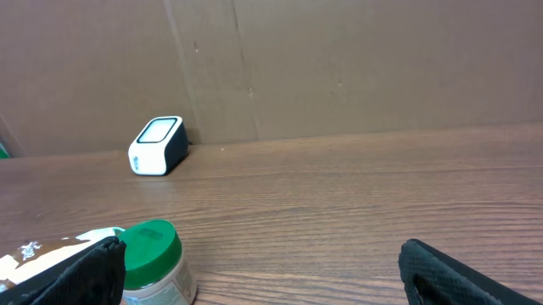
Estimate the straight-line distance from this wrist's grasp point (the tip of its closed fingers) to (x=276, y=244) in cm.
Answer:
27.0

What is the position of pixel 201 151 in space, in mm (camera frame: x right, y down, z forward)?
(-162, 0, 660)

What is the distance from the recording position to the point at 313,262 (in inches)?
12.47

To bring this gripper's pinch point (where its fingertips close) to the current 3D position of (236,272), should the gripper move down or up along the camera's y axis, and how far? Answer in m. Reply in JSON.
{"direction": "down", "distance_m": 0.107}

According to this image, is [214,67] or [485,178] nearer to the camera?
[485,178]

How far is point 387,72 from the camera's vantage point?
0.549 m

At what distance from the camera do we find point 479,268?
279 millimetres

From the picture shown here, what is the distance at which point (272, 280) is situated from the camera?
0.991 ft

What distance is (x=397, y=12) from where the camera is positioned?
1.637 ft

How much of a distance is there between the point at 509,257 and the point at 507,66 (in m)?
0.402

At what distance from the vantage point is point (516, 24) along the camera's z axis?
1.574 feet

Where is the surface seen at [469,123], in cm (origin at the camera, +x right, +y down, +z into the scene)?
(41.9, -5.9, 56.9)

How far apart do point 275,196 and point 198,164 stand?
0.734 feet

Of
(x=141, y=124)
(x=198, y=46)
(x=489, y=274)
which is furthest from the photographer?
(x=141, y=124)

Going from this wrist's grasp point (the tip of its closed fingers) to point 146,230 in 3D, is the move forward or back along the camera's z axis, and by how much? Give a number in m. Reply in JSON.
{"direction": "forward", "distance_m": 0.186}

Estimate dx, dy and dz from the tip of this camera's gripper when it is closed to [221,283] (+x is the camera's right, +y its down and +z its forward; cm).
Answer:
(-5.4, 11.5, 21.5)

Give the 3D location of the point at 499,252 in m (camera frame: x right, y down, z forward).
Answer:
(0.248, 0.109, 0.293)

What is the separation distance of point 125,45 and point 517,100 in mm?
829

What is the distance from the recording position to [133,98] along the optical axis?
0.680 m

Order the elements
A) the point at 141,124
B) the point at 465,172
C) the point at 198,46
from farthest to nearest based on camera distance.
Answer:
the point at 141,124, the point at 198,46, the point at 465,172

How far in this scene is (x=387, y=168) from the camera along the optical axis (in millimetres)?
473

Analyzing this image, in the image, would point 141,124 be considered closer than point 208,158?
No

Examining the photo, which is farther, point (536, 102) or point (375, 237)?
point (536, 102)

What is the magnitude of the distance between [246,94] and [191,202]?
275 mm

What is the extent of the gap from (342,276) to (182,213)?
26.6cm

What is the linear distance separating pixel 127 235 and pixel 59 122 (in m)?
0.677

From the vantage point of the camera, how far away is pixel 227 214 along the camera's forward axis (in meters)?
0.421
